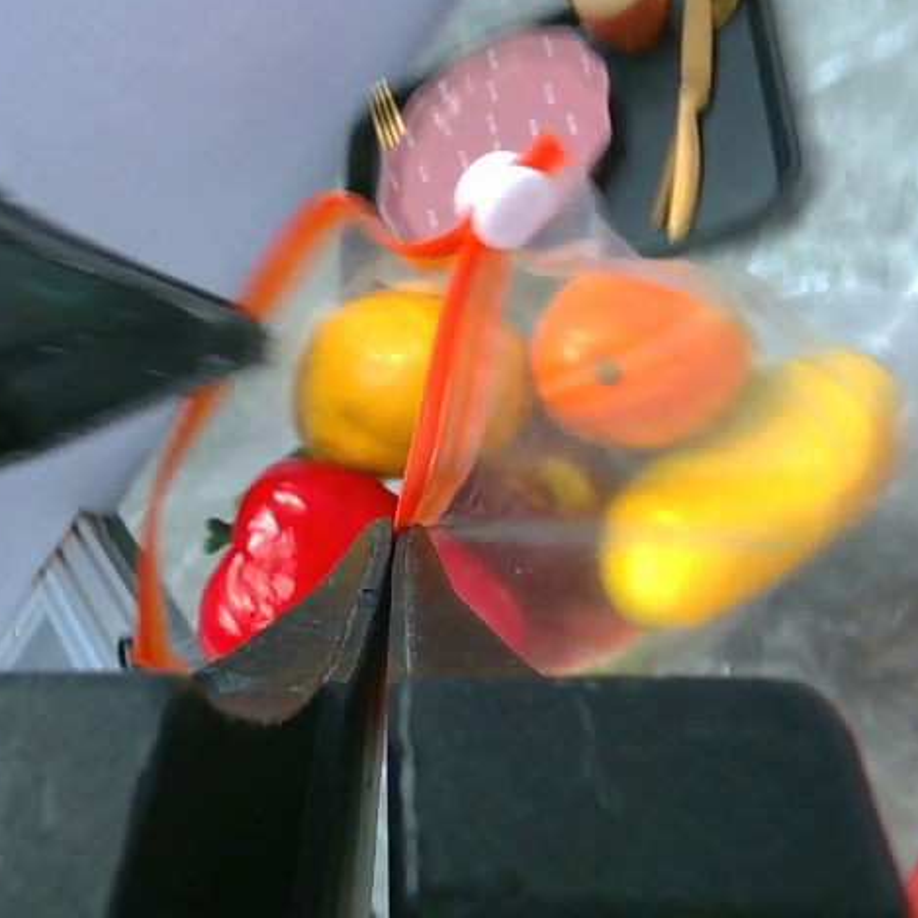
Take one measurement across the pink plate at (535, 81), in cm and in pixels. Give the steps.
True size ≈ 19.7 cm
Opposite edges: (381, 172), (608, 76)
Size in the image = sqrt((608 - 381)^2 + (172 - 76)^2) = 246 px
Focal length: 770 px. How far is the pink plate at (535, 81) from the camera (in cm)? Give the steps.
Distance = focal length * true size / size in the image = 770 * 19.7 / 246 = 61.7 cm
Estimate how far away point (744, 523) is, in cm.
23.9
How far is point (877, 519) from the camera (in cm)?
38.8
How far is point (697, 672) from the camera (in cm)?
41.4
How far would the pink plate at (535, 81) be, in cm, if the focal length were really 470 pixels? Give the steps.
Distance = focal length * true size / size in the image = 470 * 19.7 / 246 = 37.6 cm
